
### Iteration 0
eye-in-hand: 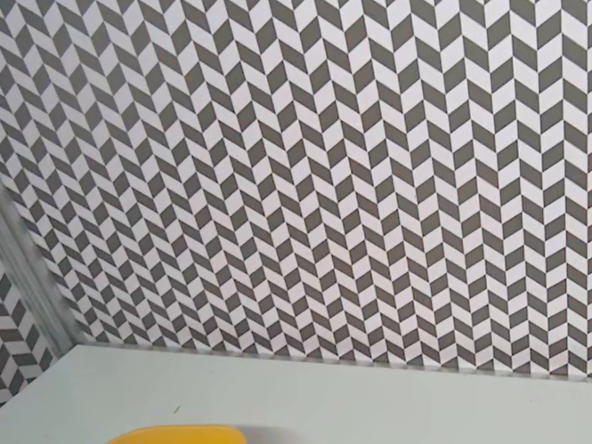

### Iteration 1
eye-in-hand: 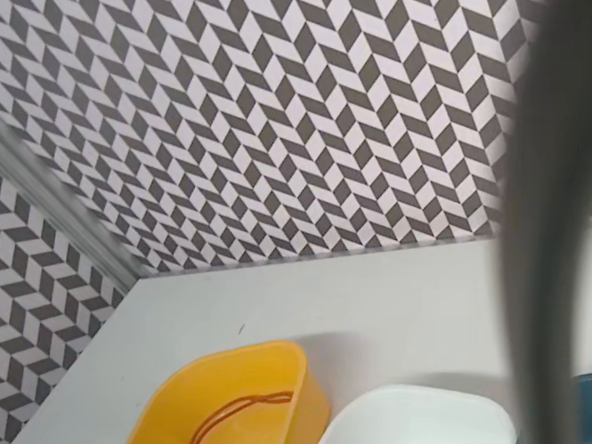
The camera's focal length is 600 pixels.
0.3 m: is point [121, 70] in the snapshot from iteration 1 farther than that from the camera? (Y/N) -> Y.
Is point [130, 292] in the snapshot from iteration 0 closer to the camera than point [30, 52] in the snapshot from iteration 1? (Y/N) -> N.
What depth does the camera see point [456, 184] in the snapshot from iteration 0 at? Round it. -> 0.63 m.
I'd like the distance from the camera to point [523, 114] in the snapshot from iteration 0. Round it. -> 0.56 m.
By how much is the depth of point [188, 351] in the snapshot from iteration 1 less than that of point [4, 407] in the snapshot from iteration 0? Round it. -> 0.19 m.
